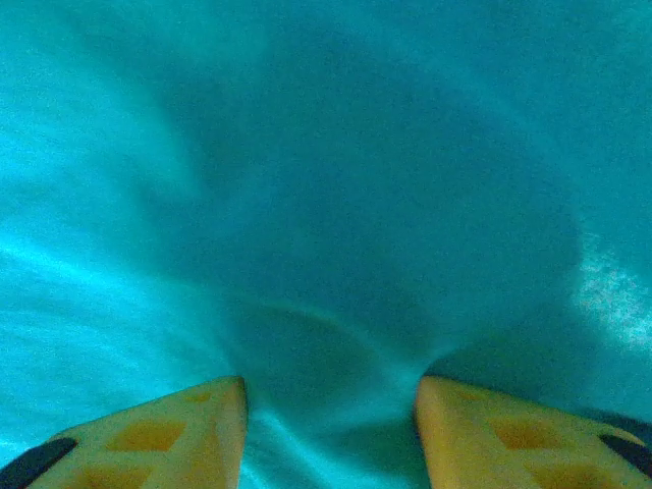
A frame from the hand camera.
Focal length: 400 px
Question: I need to know which is nearer the camera, the spot at (475, 178) or the spot at (281, 474).
Answer: spot at (475, 178)

Question: I need to know which is nearer the camera, the spot at (136, 103) or the spot at (141, 350).
Answer: spot at (136, 103)

Question: Let me know the depth of the spot at (332, 297). Answer in metres. Just the number.
Answer: 0.079

Question: what depth is the spot at (5, 270) at
Answer in metres. Just the number.
Answer: 0.087

Question: does the camera sit more than 0.2 metres from the spot at (320, 344)
Answer yes or no.
Answer: no

Question: Tell me the distance between the spot at (136, 103) and the spot at (281, 474). Answer in metres. Just the number.
Answer: 0.090

